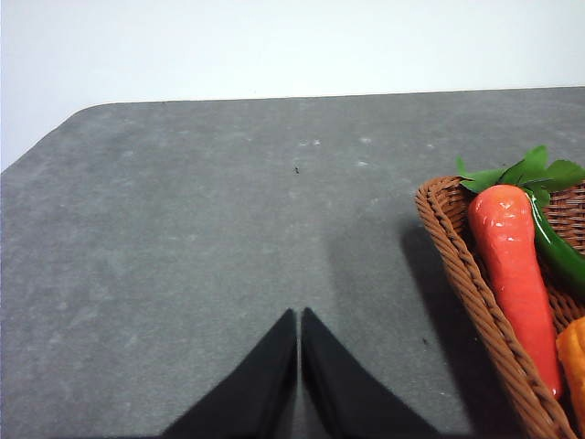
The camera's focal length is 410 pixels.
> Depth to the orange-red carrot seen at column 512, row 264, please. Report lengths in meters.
Roughly 0.255m.
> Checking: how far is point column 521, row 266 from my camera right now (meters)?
Somewhere near 0.255m.
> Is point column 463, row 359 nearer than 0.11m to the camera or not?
No
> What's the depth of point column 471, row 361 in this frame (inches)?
10.2in, roughly.
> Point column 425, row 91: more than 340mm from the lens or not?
Yes
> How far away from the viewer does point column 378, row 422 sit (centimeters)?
Roughly 7.1cm from the viewpoint.
